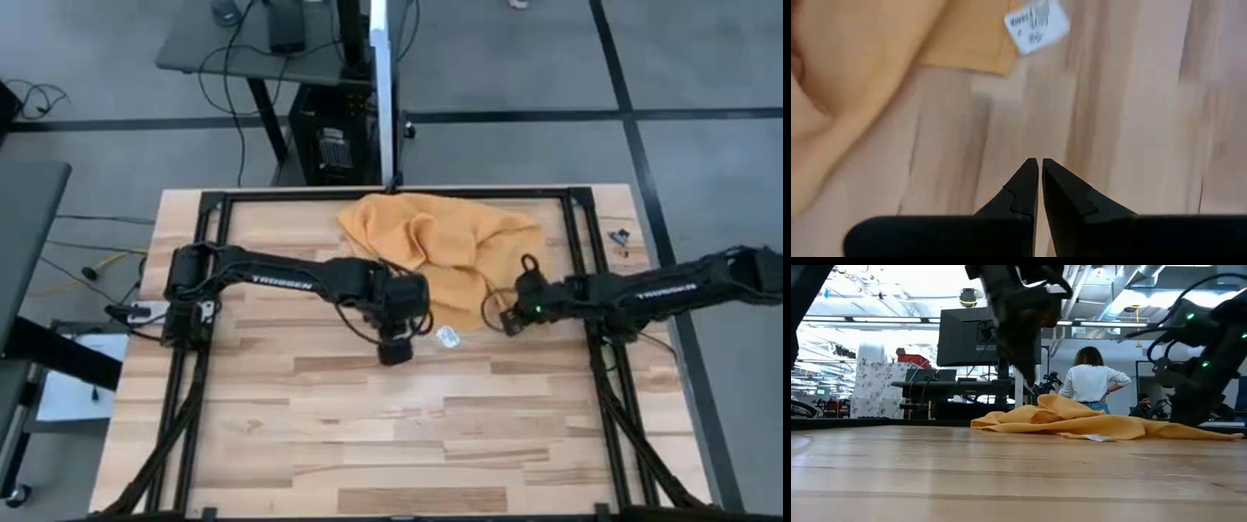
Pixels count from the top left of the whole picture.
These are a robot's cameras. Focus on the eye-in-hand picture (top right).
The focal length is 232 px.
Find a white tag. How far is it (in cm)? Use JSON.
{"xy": [1038, 25], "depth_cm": 19.1}
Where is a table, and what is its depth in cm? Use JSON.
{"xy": [1133, 107], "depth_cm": 20.0}
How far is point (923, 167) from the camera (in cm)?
19.2
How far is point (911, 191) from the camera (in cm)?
19.3
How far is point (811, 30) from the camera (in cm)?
16.4
